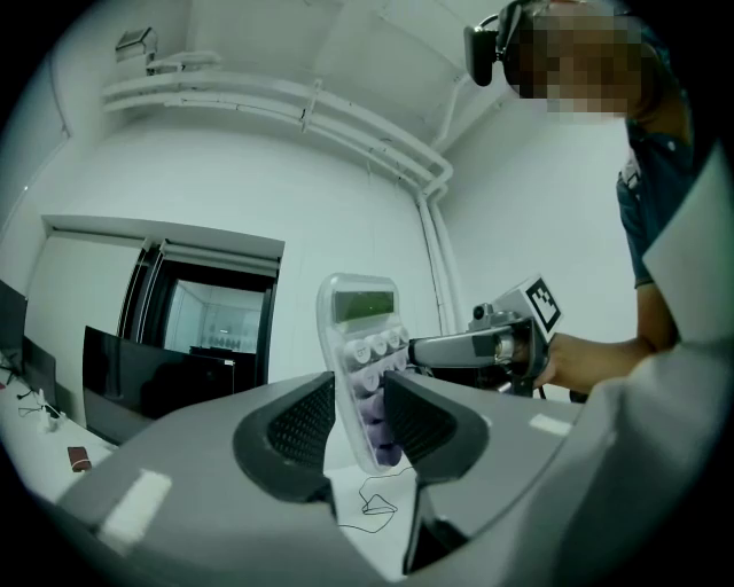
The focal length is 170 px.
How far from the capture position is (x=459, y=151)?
151.2 centimetres

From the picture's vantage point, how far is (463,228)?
1.41m

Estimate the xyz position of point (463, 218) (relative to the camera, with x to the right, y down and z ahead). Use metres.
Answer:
(0.937, -0.679, 1.422)

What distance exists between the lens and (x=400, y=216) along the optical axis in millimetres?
1429

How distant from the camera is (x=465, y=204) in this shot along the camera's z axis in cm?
142.0

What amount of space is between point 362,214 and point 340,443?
136.8 centimetres

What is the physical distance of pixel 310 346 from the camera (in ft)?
2.42

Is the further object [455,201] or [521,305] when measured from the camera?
[455,201]

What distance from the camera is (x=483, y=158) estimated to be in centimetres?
125.8

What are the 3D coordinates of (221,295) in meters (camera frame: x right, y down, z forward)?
(-0.796, 0.025, 0.815)

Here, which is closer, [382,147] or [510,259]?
[510,259]

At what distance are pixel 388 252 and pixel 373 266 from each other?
190 mm

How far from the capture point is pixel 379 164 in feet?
4.77

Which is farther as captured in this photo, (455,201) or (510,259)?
(455,201)

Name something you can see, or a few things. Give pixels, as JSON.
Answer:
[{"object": "thin cable", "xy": [369, 503]}]

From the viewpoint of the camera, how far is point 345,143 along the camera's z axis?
3.724 ft

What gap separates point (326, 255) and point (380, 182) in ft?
3.44

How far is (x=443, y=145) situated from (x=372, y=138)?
39.79 inches
